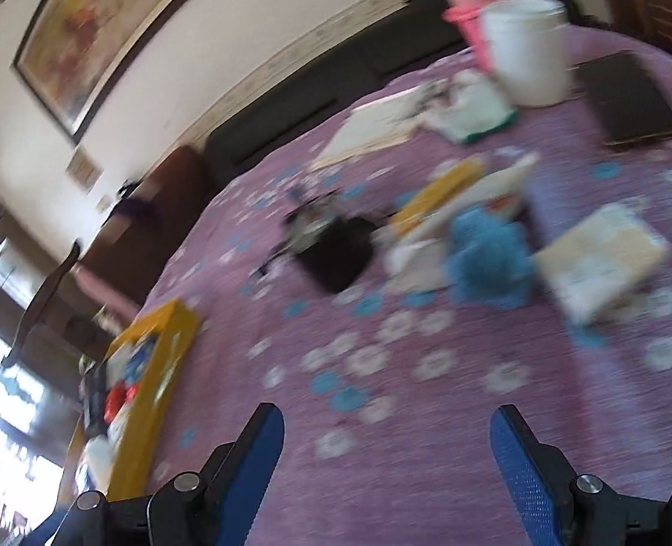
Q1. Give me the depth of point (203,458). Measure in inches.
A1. approximately 10.2 in

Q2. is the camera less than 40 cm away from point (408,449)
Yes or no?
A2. yes

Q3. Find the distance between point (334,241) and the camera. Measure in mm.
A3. approximately 274 mm

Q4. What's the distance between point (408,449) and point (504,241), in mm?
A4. approximately 115 mm

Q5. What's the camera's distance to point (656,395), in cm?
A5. approximately 10.3 cm

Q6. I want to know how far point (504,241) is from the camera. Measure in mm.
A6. approximately 164 mm

